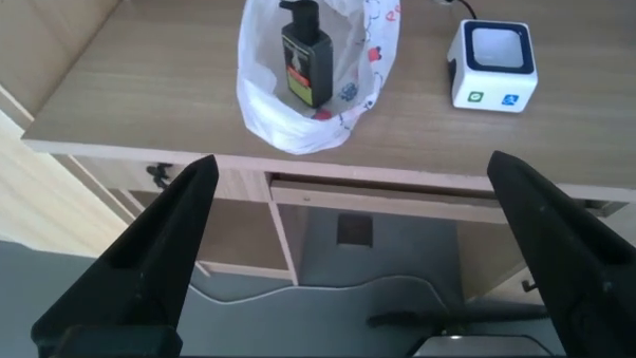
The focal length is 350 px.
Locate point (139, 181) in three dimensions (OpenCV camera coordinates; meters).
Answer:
(-0.273, 0.004, 0.539)

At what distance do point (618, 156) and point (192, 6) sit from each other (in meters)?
0.666

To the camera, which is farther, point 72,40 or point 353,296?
point 353,296

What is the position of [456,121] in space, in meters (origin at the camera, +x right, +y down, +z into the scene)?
(0.179, -0.073, 0.459)

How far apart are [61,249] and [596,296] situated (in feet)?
3.971

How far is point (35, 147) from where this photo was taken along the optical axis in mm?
463

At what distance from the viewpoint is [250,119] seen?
403 mm

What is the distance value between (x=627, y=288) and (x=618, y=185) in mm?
433

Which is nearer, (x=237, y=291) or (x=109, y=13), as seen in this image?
(x=109, y=13)

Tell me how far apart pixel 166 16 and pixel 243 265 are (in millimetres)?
616

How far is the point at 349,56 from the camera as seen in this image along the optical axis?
0.523m

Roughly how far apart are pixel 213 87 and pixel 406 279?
2.620ft

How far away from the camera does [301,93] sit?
0.463 metres

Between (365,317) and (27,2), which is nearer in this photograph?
(27,2)

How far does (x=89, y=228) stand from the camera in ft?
2.624

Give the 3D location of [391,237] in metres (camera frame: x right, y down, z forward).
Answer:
(0.229, 0.184, 1.111)

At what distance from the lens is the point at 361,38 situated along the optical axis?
21.22 inches

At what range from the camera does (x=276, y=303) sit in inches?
39.77

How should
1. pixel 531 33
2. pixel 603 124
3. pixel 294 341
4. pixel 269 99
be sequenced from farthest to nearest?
1. pixel 294 341
2. pixel 531 33
3. pixel 603 124
4. pixel 269 99

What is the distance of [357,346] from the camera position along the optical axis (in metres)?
0.946

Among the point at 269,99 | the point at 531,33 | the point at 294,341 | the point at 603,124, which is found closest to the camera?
the point at 269,99

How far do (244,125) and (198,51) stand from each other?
0.177 metres

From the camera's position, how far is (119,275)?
7.7 centimetres
